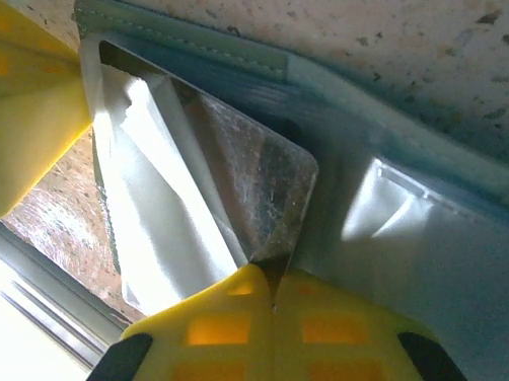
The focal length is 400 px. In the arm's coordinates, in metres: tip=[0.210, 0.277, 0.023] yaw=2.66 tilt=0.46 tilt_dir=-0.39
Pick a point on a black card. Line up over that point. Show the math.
Black card: at (246, 183)
Going straight down, the gripper lands at: (300, 246)
Offset right in the image ≈ -0.008 m
Offset up in the image ≈ 0.025 m
Image right, in the arm's axes = (cos(yaw), sin(yaw)) = (cos(2.66), sin(2.66)) = (-0.886, 0.463)
Image up, in the arm's axes = (-sin(yaw), cos(yaw)) = (-0.463, -0.886)
Move = offset right · image right + offset up · image up = -0.008 · (-0.886, 0.463) + 0.025 · (-0.463, -0.886) = (-0.004, -0.026) m
New position = tip + move = (0.210, 0.277) + (-0.004, -0.026) = (0.206, 0.251) m
Distance to move = √((-0.004)² + (-0.026)²) = 0.026 m
Already lined up (within 0.02 m)? 0.026 ≥ 0.02, so no
